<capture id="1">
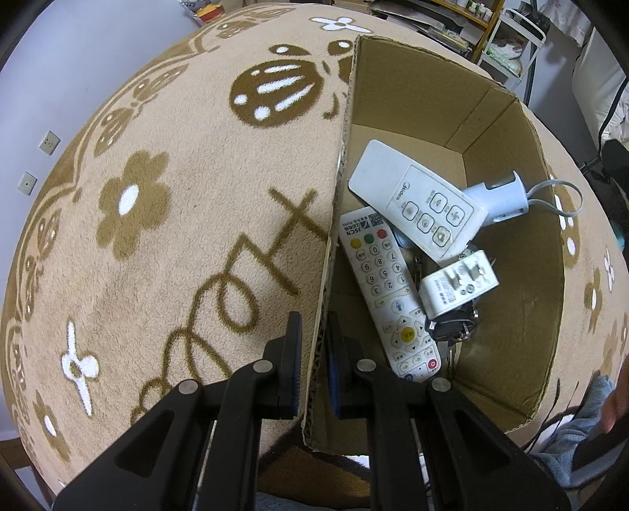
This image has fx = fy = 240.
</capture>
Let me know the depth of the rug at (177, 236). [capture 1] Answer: about 19.1cm
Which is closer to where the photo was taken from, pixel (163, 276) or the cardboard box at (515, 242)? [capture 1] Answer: the cardboard box at (515, 242)
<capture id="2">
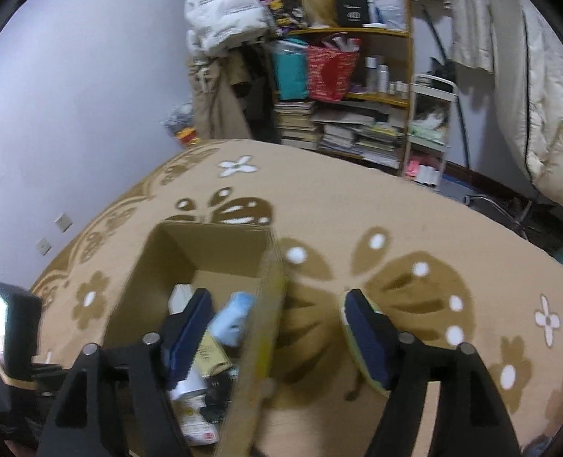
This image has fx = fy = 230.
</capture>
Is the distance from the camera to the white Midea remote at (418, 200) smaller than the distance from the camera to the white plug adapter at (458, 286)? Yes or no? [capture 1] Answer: no
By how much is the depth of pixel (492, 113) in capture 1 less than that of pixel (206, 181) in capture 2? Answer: 33.2cm
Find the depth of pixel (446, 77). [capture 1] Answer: about 12.5cm
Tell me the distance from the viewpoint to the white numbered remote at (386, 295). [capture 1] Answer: about 16.9cm
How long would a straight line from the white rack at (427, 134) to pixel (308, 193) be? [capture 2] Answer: about 74.0cm
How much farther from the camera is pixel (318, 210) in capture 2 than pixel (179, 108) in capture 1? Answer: 14.8cm
